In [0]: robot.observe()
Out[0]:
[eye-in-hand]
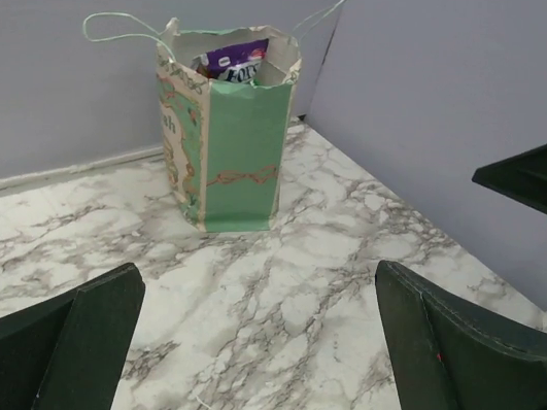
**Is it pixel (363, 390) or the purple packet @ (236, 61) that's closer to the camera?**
pixel (363, 390)

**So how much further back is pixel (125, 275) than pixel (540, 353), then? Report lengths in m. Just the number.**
0.065

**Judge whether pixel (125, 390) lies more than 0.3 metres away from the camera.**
yep

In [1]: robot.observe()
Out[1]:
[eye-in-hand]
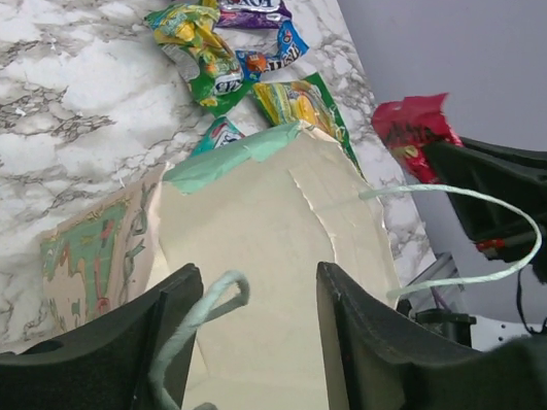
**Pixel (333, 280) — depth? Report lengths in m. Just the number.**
0.122

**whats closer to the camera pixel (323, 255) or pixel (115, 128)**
pixel (323, 255)

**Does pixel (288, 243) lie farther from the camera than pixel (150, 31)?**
nope

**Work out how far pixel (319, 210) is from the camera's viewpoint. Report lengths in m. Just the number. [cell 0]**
0.731

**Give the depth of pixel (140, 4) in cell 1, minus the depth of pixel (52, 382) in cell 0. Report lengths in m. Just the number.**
0.431

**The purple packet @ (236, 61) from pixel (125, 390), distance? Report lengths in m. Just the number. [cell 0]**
0.435

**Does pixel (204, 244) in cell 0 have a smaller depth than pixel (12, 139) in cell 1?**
nope

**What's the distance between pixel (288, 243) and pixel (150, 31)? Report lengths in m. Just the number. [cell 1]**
0.361

